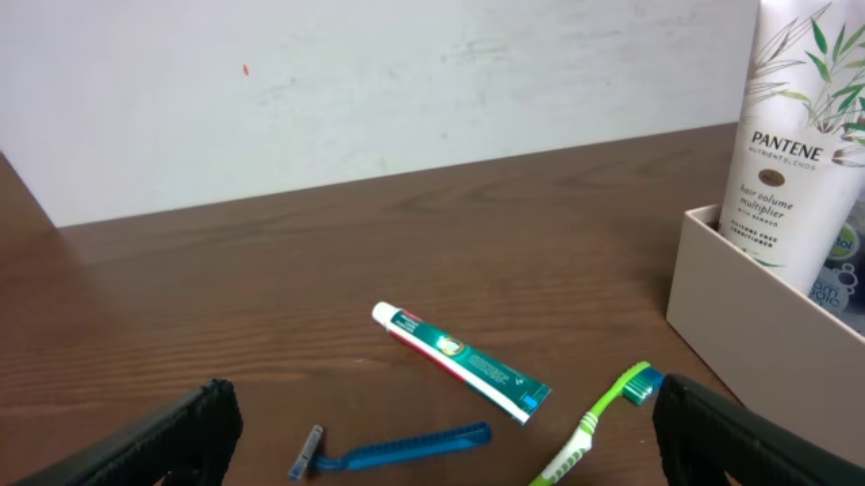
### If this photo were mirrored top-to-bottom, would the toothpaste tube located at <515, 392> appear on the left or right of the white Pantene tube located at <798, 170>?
left

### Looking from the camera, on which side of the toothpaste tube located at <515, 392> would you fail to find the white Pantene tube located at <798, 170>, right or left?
left

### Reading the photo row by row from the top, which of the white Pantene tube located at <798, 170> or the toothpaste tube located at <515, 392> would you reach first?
the white Pantene tube

